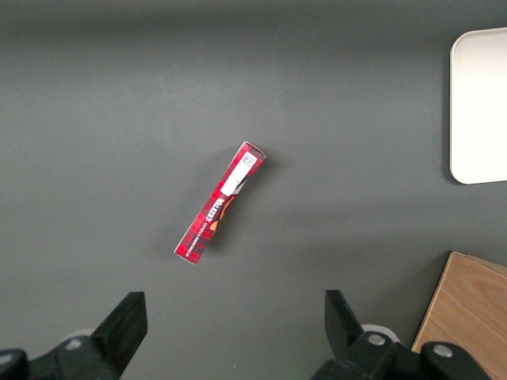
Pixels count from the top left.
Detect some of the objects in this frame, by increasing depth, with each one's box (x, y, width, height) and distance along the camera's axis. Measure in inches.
1. red snack box: [174, 142, 92, 122], 18.6 in
2. white plastic tray: [450, 28, 57, 156], 20.8 in

